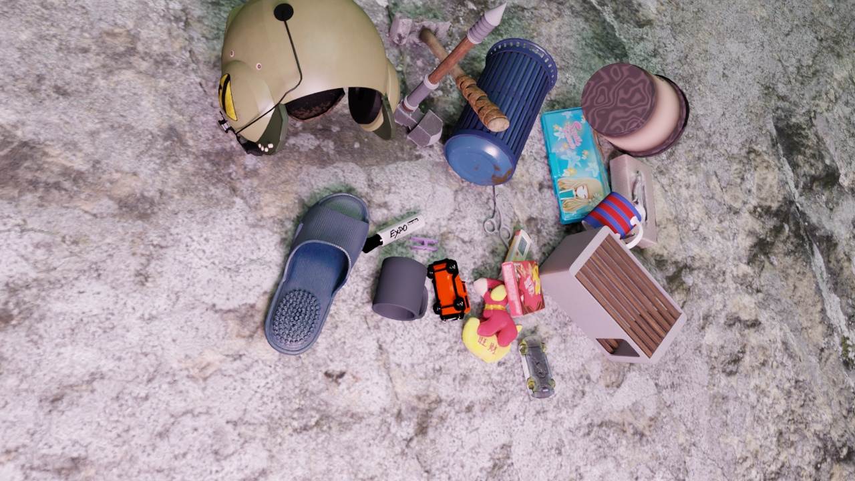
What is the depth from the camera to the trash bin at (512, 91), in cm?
109.3
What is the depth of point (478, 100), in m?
0.911
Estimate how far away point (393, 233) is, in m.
0.967
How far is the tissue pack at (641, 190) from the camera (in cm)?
125.2
